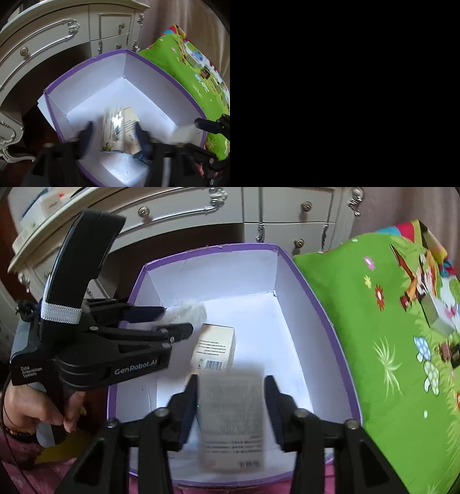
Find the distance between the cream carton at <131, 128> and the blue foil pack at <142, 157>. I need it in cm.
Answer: 8
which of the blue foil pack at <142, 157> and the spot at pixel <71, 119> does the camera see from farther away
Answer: spot at pixel <71, 119>
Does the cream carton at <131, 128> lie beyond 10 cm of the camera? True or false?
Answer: true
